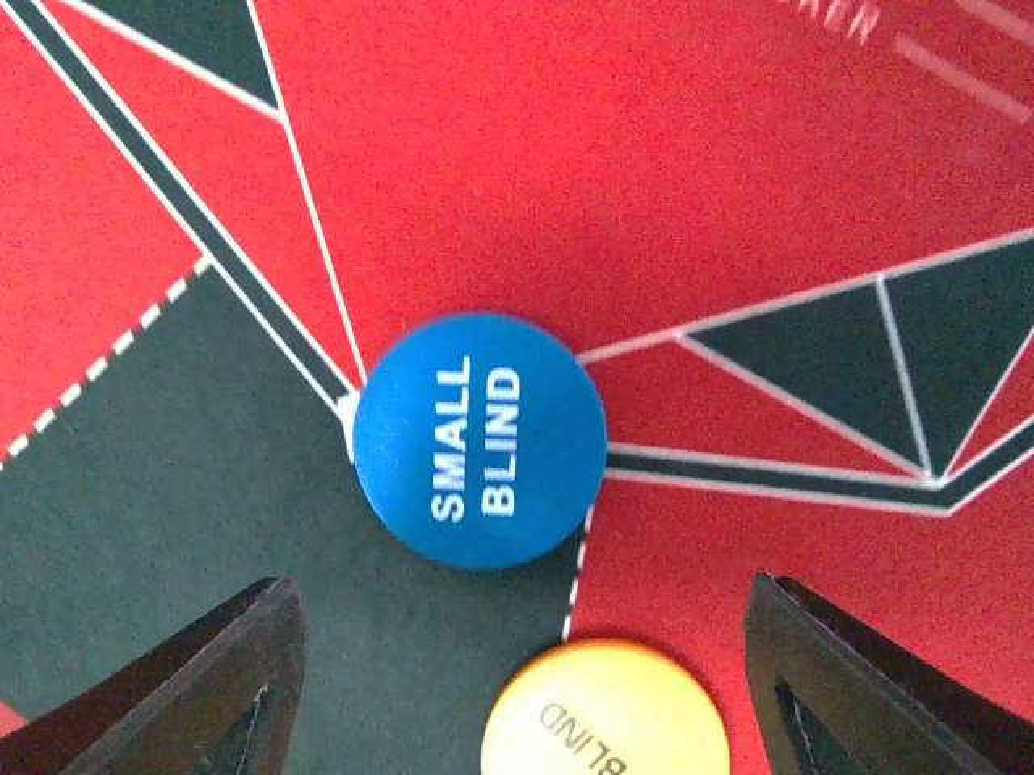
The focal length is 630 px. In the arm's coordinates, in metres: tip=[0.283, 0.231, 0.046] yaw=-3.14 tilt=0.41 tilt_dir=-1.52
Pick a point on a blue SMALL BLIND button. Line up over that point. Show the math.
Blue SMALL BLIND button: at (480, 441)
Spot straight below the gripper: (526, 564)
Error right in the picture ≈ -0.008 m
Error up in the picture ≈ 0.024 m
Picture right, in the arm's axes = (cos(yaw), sin(yaw)) = (cos(-3.14), sin(-3.14)) = (-1.000, -0.002)
Picture up, in the arm's axes = (-sin(yaw), cos(yaw)) = (0.002, -1.000)
Move = error right × picture right + error up × picture up = -0.008 × (-1.000, -0.002) + 0.024 × (0.002, -1.000) = (0.008, -0.024) m
Target = tip + move = (0.283, 0.231) + (0.008, -0.024) = (0.291, 0.207) m
Distance to move = √(0.008² + (-0.024)²) = 0.025 m
Lined up before the move (within 0.02 m)? 0.025 ≥ 0.02, so no
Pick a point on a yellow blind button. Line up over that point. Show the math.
Yellow blind button: at (606, 711)
Spot straight below the gripper: (526, 564)
Error right in the picture ≈ 0.016 m
Error up in the picture ≈ -0.029 m
Picture right, in the arm's axes = (cos(yaw), sin(yaw)) = (cos(-3.14), sin(-3.14)) = (-1.000, -0.002)
Picture up, in the arm's axes = (-sin(yaw), cos(yaw)) = (0.002, -1.000)
Move = error right × picture right + error up × picture up = 0.016 × (-1.000, -0.002) + (-0.029) × (0.002, -1.000) = (-0.016, 0.029) m
Target = tip + move = (0.283, 0.231) + (-0.016, 0.029) = (0.267, 0.260) m
Distance to move = √((-0.016)² + 0.029²) = 0.033 m
Lined up before the move (within 0.02 m)? 0.033 ≥ 0.02, so no
